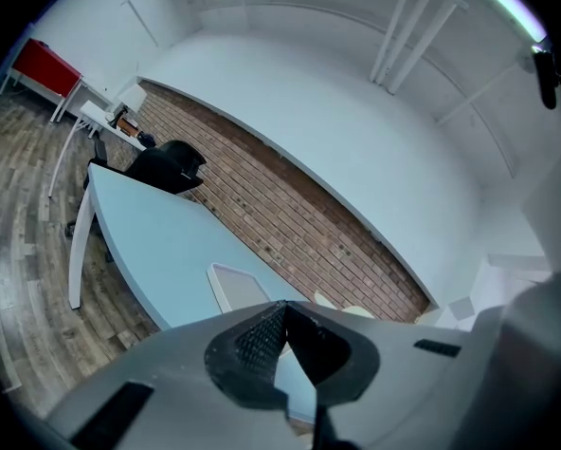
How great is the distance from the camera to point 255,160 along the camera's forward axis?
1.114 metres

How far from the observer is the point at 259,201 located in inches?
42.50

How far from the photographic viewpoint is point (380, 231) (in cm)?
87.6

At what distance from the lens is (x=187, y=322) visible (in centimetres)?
22.6

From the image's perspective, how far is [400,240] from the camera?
862mm

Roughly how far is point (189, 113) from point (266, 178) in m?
1.287

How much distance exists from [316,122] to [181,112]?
1547mm

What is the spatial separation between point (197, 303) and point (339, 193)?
95.3 centimetres

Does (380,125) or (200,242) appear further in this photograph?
(380,125)

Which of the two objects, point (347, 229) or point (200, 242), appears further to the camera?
point (347, 229)

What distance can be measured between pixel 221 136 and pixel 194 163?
539 millimetres

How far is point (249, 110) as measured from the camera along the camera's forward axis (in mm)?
1011

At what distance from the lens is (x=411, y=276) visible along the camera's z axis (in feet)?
3.132

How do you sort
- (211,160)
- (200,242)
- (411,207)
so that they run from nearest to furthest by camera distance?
(200,242) → (411,207) → (211,160)

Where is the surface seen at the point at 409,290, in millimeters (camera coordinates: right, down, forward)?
(1170, 595, 945)

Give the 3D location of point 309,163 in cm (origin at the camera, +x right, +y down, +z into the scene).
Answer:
(19.8, -42.7, 94.0)

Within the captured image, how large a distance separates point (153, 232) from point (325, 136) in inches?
45.98

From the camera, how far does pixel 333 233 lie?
40.62 inches

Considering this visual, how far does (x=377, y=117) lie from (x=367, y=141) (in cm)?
36.7

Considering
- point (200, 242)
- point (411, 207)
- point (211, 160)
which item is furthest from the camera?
point (211, 160)

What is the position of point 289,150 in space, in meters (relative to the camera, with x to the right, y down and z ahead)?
(0.061, -0.532, 0.957)

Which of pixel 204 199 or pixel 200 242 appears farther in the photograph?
pixel 204 199

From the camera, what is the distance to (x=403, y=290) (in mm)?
952
